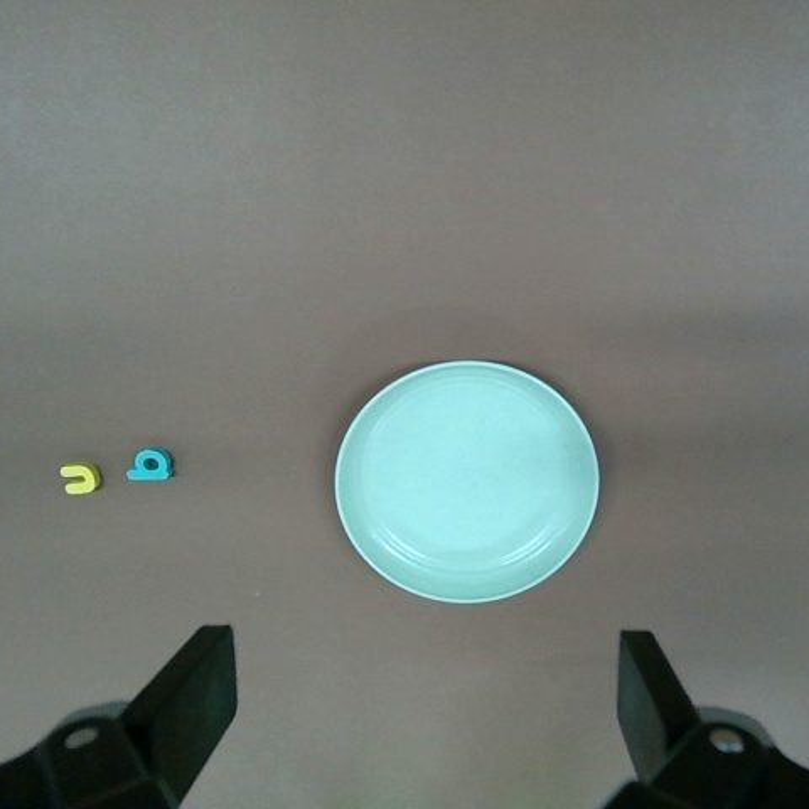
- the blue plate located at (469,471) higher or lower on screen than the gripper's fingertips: higher
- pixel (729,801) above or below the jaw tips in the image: below
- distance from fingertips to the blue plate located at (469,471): 0.35 m
